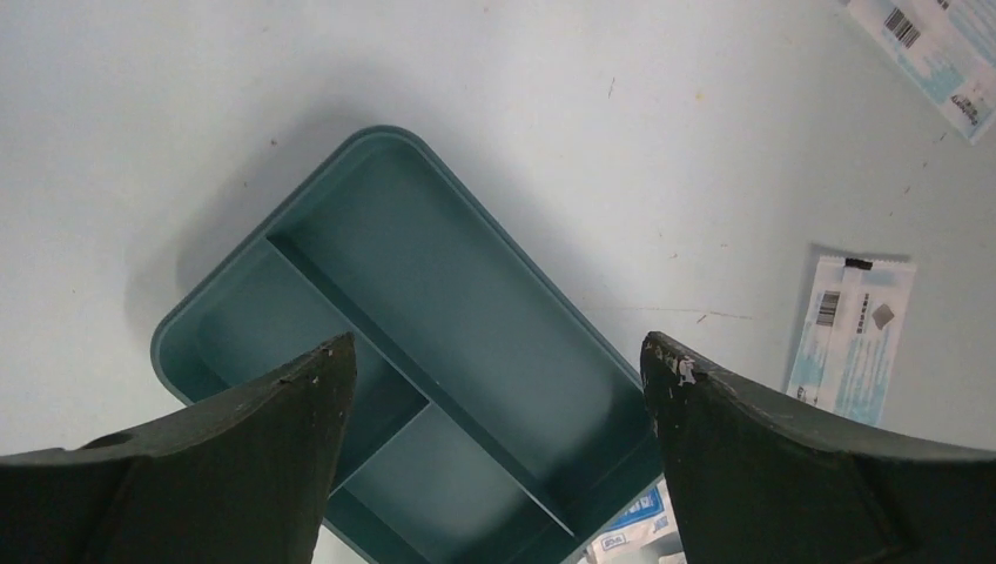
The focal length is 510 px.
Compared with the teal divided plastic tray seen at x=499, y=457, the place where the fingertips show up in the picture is higher.
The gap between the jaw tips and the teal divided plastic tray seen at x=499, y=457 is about 12.3 centimeters.
